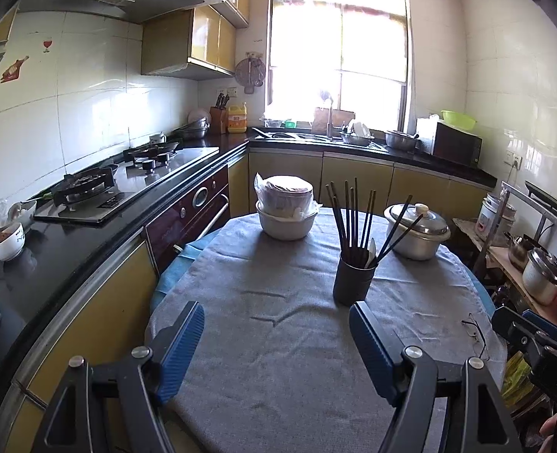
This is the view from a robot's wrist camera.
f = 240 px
Query: The white spoon at column 371, row 252 is how far from the camera in cm? Return JSON.
Result: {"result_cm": 45.1}
Query: Which has the lower depth value, the white bowl at column 286, row 221 or the spot at pixel column 342, row 188? Return JSON.
Result: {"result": "white bowl at column 286, row 221"}
Query: Tell me the distance from the camera to the spot at pixel column 393, row 367. (Unit: cm) Return JSON.
Result: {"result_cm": 6.6}
